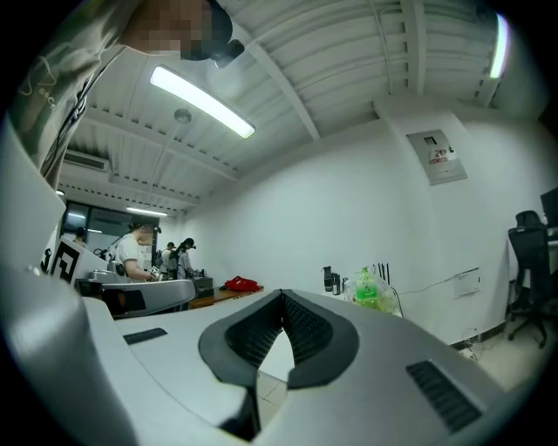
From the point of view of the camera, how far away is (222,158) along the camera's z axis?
7.063 ft

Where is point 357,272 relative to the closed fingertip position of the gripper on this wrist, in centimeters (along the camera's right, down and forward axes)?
(80.9, 44.6, 111.2)

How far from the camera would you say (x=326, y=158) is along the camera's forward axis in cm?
161.3

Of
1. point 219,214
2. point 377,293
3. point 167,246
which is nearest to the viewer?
point 377,293

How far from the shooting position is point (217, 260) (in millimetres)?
2505

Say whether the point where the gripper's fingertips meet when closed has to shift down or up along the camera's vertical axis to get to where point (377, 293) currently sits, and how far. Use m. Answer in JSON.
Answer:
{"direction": "down", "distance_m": 0.345}

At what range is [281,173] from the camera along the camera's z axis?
1.981m

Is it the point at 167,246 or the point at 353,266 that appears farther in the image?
the point at 167,246

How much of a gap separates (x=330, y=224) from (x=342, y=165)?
2.481 ft

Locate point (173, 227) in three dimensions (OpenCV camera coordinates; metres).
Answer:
(-3.766, 0.115, 3.890)

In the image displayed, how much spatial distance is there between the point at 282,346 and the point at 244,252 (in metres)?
1.770

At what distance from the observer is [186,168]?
2.226 metres

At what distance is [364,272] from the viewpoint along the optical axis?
1.956ft

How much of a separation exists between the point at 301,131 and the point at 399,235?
1901 mm

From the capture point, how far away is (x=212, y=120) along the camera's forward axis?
1.411 meters

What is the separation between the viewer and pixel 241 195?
240.6 cm

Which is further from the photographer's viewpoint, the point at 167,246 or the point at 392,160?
the point at 167,246

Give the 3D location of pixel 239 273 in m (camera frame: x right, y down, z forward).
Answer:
(-0.711, 0.845, 2.115)

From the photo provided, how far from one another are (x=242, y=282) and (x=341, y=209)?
5.264 feet

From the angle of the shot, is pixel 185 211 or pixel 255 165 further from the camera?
pixel 185 211

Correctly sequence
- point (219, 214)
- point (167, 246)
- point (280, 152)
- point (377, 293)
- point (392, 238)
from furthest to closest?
1. point (167, 246)
2. point (219, 214)
3. point (280, 152)
4. point (392, 238)
5. point (377, 293)

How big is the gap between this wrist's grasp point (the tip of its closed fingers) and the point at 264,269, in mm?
1870

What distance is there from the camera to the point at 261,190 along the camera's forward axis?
2153 millimetres

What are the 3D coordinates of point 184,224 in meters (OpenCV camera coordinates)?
(-3.270, -0.008, 3.880)

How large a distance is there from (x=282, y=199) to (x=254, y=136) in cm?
108.5

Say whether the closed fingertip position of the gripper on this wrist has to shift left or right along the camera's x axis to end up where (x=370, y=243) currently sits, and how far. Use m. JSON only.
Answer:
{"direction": "right", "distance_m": 0.932}

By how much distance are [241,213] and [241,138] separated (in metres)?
1.278
